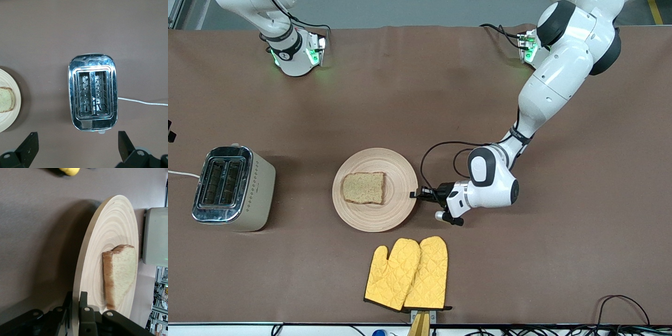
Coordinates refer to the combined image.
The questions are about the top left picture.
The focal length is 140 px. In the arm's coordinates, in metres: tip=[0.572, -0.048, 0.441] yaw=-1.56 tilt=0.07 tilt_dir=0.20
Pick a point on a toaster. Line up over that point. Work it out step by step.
Toaster: at (92, 92)
Spot straight below the gripper: (84, 96)
Error right in the image ≈ 0.028 m
Error up in the image ≈ 0.020 m
Image right, in the arm's axes = (cos(yaw), sin(yaw)) = (cos(-1.56), sin(-1.56)) = (0.011, -1.000)
Image up, in the arm's axes = (-sin(yaw), cos(yaw)) = (1.000, 0.011)
Move = error right × image right + error up × image up = 0.028 × (0.011, -1.000) + 0.020 × (1.000, 0.011) = (0.020, -0.028) m
New position = tip + move = (0.572, -0.048) + (0.020, -0.028) = (0.592, -0.076) m
Length of the move = √(0.020² + (-0.028)²) = 0.034 m
Lined up before moving (within 0.02 m)? 0.034 ≥ 0.02, so no
